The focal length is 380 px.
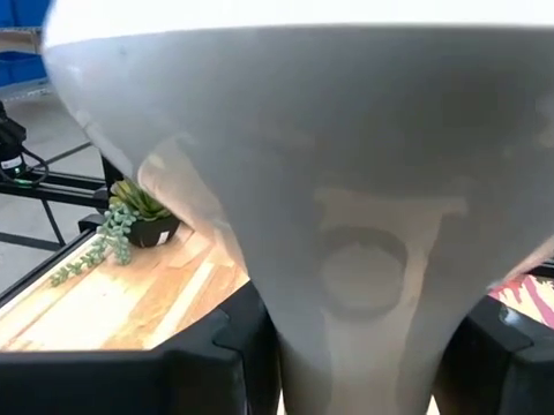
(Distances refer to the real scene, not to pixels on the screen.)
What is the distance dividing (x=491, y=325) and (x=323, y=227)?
3.8 cm

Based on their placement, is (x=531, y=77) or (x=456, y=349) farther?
(x=456, y=349)

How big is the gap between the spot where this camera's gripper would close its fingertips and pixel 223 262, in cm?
44.2

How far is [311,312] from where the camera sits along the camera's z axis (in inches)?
2.58

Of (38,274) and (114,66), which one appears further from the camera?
(38,274)

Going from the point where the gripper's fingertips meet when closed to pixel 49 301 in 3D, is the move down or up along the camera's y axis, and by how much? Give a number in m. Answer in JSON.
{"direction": "down", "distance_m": 0.091}

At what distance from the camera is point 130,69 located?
0.157 feet

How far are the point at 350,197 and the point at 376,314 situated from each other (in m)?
0.024

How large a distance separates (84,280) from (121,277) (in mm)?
43

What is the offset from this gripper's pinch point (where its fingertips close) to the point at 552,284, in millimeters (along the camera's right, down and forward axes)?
(371, 91, 384)

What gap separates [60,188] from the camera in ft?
2.273

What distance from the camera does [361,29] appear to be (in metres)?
0.039

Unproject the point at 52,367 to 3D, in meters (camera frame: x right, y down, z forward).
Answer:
(-0.020, 0.015, 0.036)

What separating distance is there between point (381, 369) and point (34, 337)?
1.488 feet

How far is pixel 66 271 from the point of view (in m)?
0.504

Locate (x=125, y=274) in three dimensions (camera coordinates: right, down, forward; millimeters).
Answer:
(-196, 88, 508)

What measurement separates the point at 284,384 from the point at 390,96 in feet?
0.223

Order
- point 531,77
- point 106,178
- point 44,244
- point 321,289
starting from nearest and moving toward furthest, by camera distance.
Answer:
1. point 531,77
2. point 321,289
3. point 106,178
4. point 44,244

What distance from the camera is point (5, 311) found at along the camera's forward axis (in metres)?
0.448

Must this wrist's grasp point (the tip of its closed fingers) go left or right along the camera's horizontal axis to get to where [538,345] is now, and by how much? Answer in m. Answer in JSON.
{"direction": "right", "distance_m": 0.020}

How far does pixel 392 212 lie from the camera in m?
0.050

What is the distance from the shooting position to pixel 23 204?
7.853 feet

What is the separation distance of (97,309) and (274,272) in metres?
0.454

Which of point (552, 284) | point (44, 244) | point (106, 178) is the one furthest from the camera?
point (44, 244)

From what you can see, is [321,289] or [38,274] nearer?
[321,289]

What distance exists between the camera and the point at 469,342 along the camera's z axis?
6.7cm

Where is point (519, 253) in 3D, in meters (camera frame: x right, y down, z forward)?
(0.037, 0.007, 0.053)
